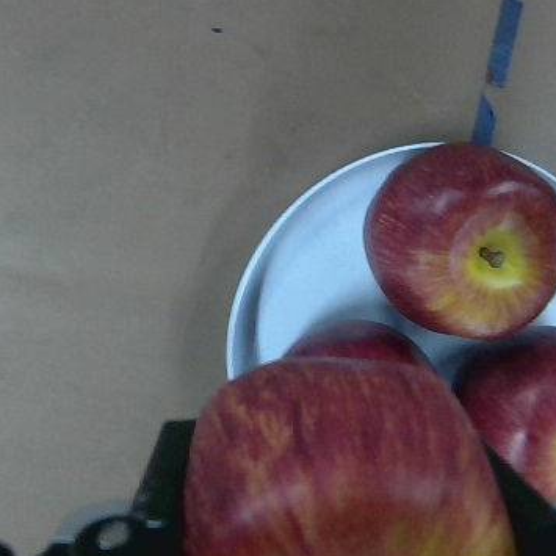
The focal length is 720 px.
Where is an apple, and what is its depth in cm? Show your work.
Location: (348, 480)
Opposite edges: (188, 464), (487, 464)
Apparent span = 487 - 188 = 299 px
Physical span ~ 5.1 cm
Distance = focal length * physical span / apparent span = 720 * 5.1 / 299 = 12.3 cm
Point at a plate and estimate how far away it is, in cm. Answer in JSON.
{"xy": [301, 274], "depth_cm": 32.9}
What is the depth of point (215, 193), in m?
0.325
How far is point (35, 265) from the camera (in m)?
0.323
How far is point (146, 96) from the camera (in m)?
0.316
